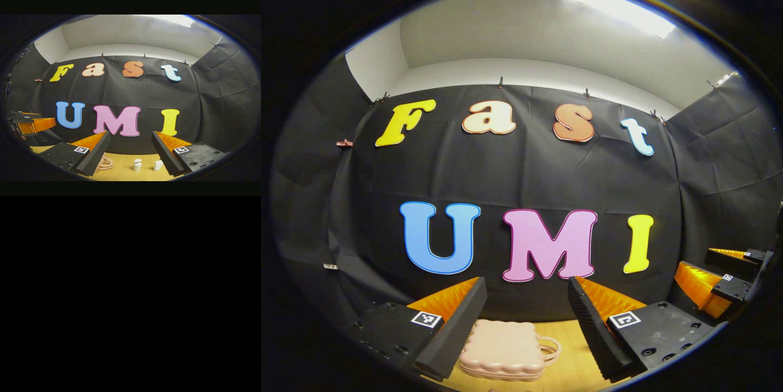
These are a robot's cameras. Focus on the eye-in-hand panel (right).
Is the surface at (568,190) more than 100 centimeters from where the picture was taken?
No
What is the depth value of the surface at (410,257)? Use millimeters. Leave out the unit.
577
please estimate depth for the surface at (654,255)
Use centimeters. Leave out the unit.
61.8
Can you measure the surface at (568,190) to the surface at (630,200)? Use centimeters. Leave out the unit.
30.1
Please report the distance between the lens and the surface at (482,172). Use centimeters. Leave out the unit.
64.0
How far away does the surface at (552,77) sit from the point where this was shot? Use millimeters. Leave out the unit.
1524
